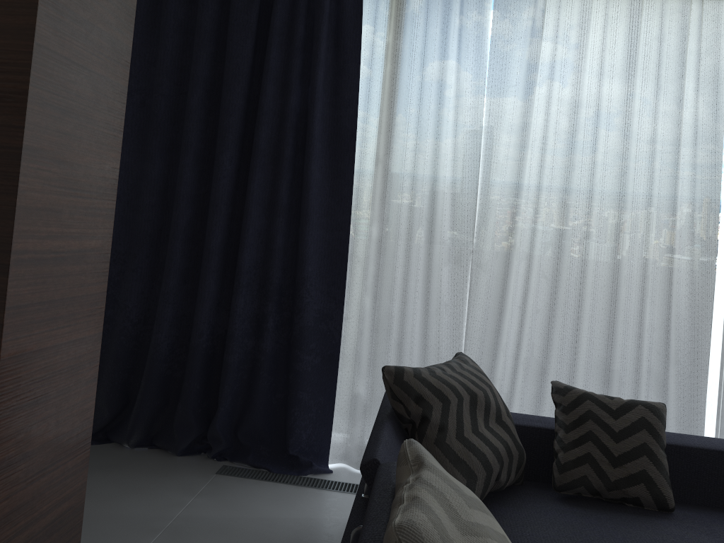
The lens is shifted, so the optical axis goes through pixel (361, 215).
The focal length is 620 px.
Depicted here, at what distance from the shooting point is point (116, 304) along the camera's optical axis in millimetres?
3157

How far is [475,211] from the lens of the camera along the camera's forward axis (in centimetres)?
302

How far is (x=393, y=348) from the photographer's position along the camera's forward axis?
10.1 feet

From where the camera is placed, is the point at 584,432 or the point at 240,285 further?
the point at 240,285

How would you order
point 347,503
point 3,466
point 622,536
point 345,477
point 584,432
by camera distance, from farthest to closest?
point 345,477
point 347,503
point 584,432
point 622,536
point 3,466

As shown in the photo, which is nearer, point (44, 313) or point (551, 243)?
point (44, 313)

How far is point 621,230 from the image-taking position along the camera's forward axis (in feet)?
9.52

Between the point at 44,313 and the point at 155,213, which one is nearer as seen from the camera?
the point at 44,313

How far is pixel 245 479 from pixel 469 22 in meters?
2.41

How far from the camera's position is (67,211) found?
1.68m

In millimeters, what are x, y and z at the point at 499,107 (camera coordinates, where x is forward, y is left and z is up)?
(3028, -667, 527)

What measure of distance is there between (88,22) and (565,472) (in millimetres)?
2054

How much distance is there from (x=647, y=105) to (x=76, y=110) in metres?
2.50

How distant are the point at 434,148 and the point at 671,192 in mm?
1111

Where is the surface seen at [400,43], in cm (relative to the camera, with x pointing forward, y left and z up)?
(306, -19, 84)

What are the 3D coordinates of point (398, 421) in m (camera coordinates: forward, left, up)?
(2.01, -0.12, -0.66)

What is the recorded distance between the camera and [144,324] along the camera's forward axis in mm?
3164

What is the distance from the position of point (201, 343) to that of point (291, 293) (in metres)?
0.50

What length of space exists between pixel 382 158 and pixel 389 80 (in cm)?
38

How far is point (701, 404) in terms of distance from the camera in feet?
9.42

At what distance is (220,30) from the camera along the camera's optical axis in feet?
10.4

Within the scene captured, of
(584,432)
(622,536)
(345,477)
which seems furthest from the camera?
(345,477)

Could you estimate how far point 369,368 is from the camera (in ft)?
9.98
